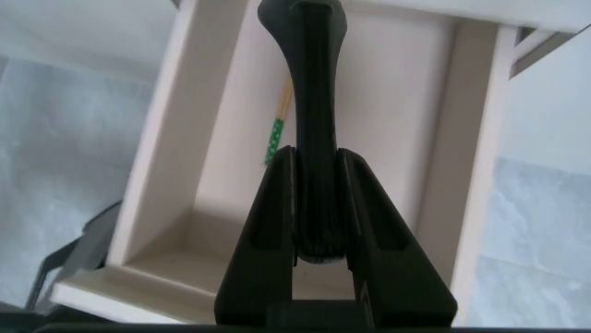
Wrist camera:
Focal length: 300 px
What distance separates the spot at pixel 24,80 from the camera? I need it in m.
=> 0.989m
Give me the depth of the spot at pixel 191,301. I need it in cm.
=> 30.9cm
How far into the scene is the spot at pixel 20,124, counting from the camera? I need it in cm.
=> 98.0cm
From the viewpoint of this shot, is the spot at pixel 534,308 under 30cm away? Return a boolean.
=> False
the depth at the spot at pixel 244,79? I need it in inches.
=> 18.6in
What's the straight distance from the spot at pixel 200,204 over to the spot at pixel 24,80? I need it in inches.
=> 38.1in
